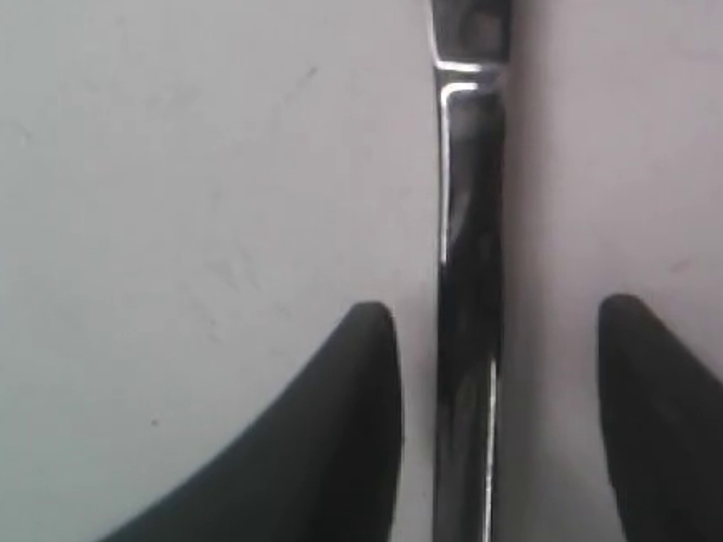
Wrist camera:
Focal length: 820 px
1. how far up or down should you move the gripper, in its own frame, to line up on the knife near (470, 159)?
1.3 inches up
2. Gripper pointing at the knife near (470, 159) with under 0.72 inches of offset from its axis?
no
